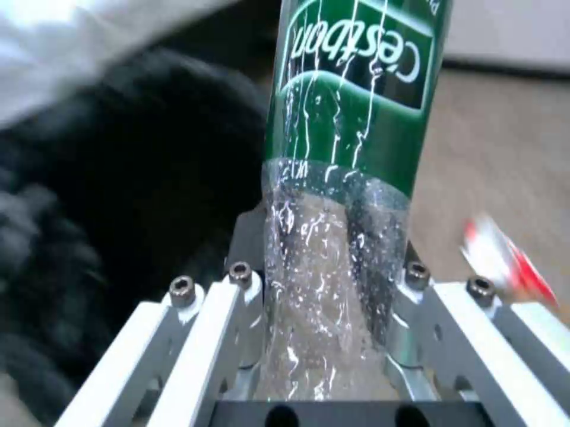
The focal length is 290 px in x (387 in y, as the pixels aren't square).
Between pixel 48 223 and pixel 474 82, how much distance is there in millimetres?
1309

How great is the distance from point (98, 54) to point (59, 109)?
379mm

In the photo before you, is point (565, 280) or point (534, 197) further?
point (534, 197)

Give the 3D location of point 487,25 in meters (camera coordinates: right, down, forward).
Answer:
(0.723, -0.507, 1.016)

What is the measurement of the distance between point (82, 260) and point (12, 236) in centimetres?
6.6

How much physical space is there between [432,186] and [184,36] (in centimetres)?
73.3

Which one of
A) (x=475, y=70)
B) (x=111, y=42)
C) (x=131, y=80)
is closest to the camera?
(x=131, y=80)

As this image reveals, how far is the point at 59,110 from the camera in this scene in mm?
260

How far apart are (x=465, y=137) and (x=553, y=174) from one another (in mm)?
225

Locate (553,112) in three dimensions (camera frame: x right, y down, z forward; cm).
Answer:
(85.3, -24.6, 90.9)

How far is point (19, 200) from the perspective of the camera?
249mm

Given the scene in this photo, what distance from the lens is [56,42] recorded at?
500 mm

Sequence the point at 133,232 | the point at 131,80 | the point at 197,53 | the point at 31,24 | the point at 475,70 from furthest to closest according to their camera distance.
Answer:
the point at 475,70, the point at 197,53, the point at 31,24, the point at 133,232, the point at 131,80

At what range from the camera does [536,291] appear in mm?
519

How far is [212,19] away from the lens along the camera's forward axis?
83.4 centimetres

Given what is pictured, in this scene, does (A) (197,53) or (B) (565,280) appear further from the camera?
(A) (197,53)

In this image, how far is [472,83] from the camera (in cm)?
109.1

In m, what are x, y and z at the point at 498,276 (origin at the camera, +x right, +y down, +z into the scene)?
(0.415, 0.089, 0.555)

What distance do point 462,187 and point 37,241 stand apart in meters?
0.857

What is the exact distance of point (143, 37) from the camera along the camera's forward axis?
64.3 cm

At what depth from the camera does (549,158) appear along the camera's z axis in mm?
783

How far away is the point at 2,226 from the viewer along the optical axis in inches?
9.36
